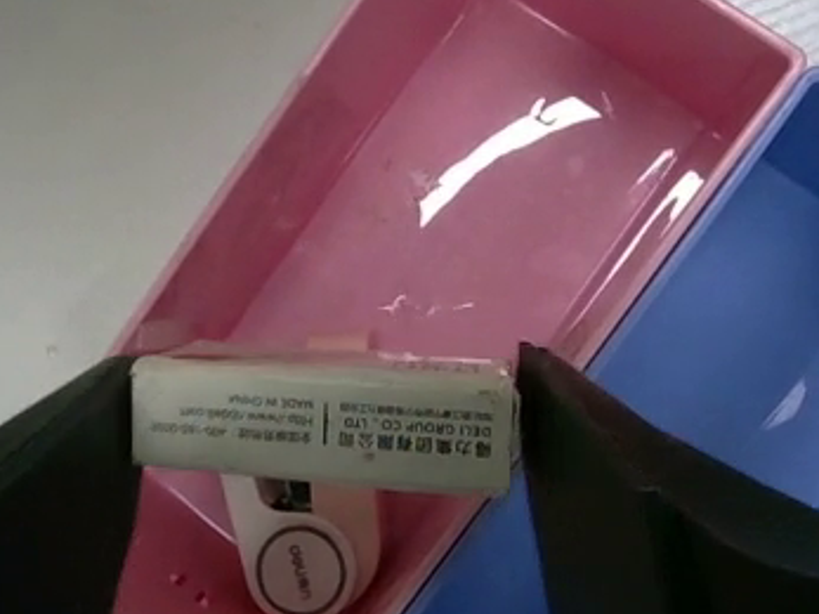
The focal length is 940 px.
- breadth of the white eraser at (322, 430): 1.7 cm
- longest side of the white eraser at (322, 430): 5.5 cm
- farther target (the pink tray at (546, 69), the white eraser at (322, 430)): The pink tray
